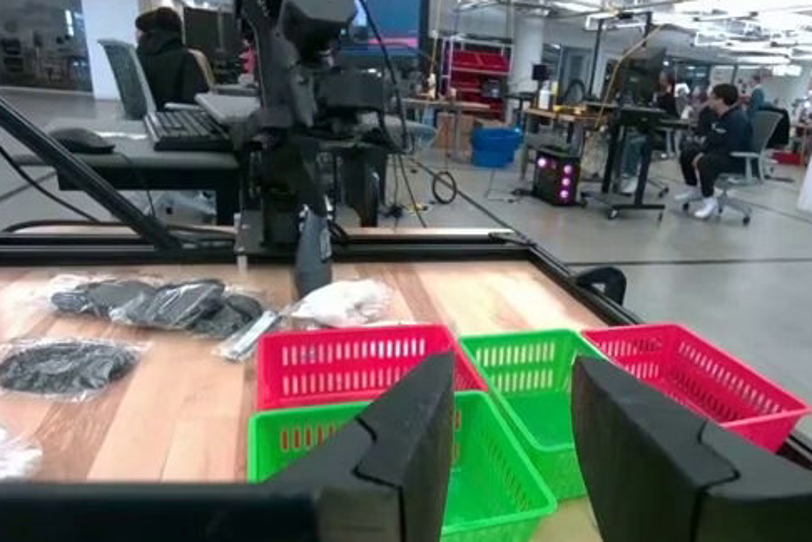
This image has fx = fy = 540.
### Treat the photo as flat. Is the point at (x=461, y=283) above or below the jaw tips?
In the photo, the point at (x=461, y=283) is above the jaw tips.

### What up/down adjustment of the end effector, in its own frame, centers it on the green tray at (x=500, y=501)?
It's 193 millimeters down.

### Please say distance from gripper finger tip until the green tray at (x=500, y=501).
259 millimeters away.

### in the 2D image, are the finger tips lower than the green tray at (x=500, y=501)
No.

